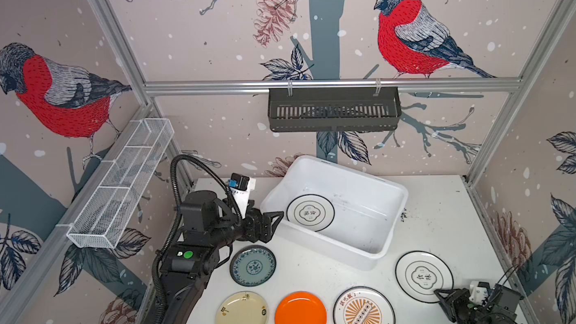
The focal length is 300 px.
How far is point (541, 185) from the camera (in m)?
0.871
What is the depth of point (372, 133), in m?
1.121
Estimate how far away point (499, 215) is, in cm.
108.7
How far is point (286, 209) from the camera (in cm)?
111.2
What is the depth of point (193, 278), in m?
0.494
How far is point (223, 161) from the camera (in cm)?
121.4
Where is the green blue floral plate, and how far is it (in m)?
(252, 265), 0.985 m
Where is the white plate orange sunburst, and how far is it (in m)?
(363, 317), 0.870 m
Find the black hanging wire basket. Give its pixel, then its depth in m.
(373, 109), 0.956 m
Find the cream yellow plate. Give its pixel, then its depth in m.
(242, 316), 0.882 m
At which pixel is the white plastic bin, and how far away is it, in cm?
(352, 217), 111.6 cm
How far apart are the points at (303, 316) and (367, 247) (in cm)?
32.3
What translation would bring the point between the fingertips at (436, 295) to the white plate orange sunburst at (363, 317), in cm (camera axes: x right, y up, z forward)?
-22.8, -5.4, -3.4
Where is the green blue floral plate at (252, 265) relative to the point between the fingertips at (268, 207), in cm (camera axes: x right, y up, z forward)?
-9.0, -19.4, 24.6
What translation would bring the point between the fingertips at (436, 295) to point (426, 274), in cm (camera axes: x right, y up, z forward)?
-1.3, 5.1, 5.2
